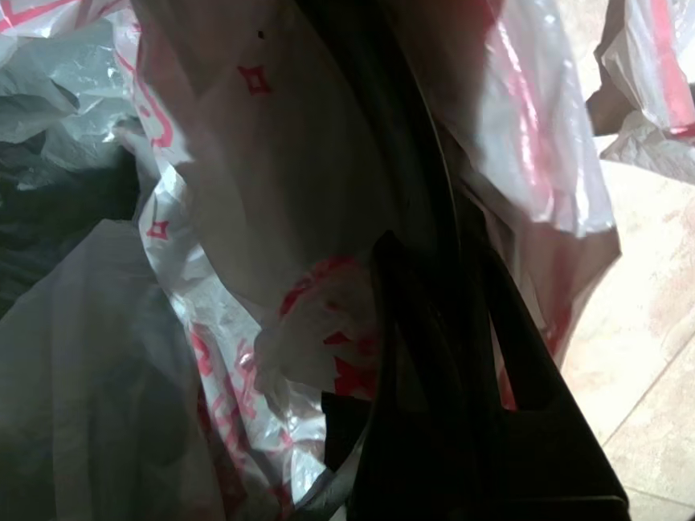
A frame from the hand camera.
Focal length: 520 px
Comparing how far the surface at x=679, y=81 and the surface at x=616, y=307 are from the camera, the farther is the surface at x=616, y=307.
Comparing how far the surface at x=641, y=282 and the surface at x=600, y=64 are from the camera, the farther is the surface at x=641, y=282.
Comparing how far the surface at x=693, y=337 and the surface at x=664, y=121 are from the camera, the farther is the surface at x=693, y=337.
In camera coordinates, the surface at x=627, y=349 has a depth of 17.8 inches.
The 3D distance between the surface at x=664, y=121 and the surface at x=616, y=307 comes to 7.8 inches.
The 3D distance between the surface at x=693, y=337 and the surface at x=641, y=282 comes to 3.5 inches.
